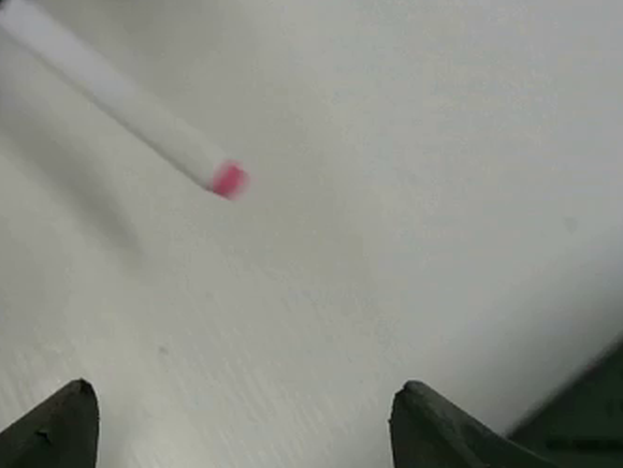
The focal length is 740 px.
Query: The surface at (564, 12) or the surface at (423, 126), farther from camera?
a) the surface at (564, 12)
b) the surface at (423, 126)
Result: a
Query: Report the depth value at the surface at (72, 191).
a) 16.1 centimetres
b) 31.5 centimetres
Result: b
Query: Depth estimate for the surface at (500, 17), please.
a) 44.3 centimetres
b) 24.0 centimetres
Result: a
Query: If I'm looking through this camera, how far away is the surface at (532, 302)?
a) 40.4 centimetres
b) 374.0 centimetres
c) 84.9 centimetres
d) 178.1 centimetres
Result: a
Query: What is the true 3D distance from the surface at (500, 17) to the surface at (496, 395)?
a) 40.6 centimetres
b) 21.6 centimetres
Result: b
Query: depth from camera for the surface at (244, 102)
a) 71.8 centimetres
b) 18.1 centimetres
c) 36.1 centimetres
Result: c
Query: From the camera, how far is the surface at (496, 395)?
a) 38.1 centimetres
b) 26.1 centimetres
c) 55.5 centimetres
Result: a
